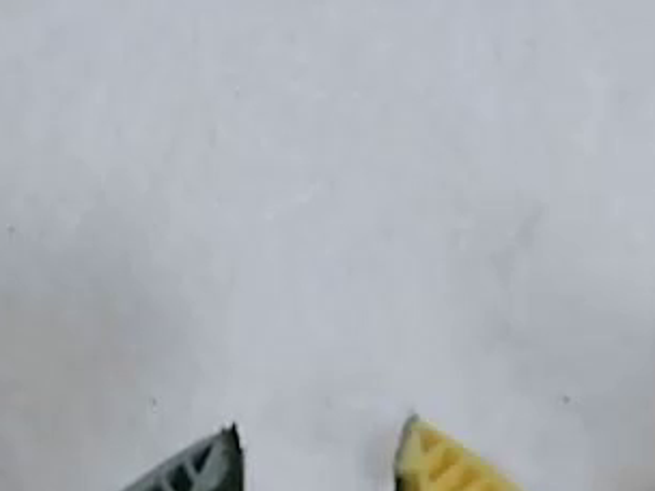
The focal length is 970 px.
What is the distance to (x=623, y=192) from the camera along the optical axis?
0.696 feet

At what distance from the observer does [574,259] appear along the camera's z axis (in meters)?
0.206

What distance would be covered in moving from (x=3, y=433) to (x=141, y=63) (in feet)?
0.264

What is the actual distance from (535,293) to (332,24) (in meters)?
0.073

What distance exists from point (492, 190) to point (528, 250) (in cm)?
1.5

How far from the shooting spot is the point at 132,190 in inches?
7.76

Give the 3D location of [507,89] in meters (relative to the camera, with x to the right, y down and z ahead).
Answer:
(0.039, -0.034, 0.215)

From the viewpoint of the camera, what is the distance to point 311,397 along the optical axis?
19.0 centimetres

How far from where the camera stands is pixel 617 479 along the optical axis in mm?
193

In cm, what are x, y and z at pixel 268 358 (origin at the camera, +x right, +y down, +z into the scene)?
(-1.2, 2.2, 19.1)

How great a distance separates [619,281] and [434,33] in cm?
6.7

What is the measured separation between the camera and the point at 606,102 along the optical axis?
0.218m

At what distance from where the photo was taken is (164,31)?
8.19 inches

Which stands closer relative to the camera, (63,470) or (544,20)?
(63,470)

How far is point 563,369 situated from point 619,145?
52 millimetres

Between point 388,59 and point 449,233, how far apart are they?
0.134 feet

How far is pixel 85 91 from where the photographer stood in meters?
0.202

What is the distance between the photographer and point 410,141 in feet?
0.685

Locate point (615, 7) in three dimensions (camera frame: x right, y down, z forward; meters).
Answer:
(0.065, -0.054, 0.225)
